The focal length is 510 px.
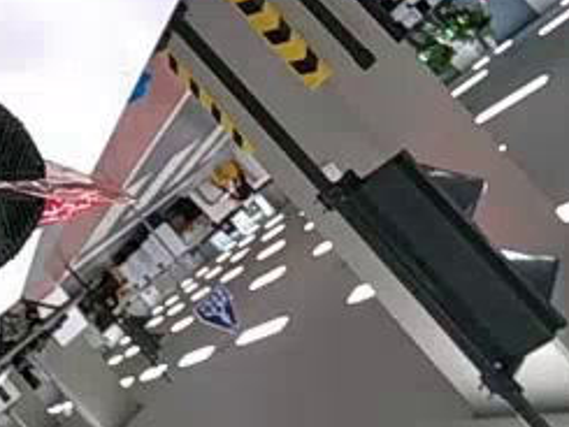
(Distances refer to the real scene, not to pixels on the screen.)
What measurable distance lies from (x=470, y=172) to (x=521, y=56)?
31.429 feet

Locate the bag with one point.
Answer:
[75, 200]

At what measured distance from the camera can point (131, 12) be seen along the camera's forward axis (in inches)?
17.41

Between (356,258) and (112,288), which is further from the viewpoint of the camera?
(112,288)

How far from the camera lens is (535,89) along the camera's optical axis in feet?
26.31

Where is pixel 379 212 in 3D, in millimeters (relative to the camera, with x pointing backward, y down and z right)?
(-1664, -6, 292)

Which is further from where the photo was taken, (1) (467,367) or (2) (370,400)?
(2) (370,400)

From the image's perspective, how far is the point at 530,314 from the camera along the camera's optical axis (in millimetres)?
1657

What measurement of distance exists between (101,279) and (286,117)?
1073.7 cm

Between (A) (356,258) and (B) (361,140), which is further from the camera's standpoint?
(A) (356,258)

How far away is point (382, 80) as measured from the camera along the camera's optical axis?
2.58 metres

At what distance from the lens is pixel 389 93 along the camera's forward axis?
2566 mm

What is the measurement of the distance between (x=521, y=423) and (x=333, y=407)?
1.77 m

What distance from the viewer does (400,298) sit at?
110.27 inches

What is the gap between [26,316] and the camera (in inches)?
292.57

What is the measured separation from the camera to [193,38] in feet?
5.18

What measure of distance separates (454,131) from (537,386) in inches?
50.62

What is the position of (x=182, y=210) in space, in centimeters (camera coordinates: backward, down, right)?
(-1121.8, -8.0, -232.5)
